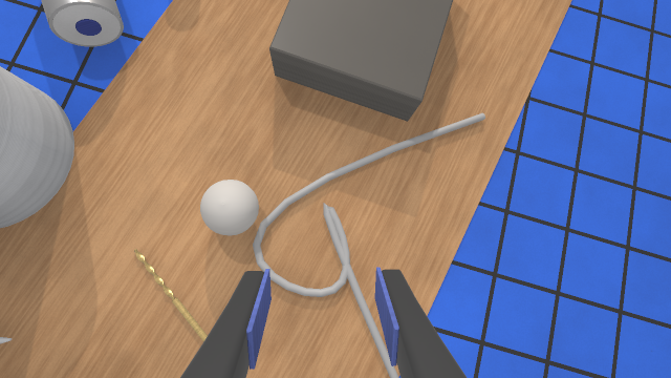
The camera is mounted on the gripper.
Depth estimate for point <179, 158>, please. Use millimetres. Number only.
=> 187
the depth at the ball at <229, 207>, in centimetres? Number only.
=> 15.7
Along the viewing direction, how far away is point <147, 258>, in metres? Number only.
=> 0.176
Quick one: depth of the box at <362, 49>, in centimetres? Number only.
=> 17.4
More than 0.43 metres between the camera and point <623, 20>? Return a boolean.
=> false
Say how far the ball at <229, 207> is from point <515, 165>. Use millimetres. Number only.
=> 162
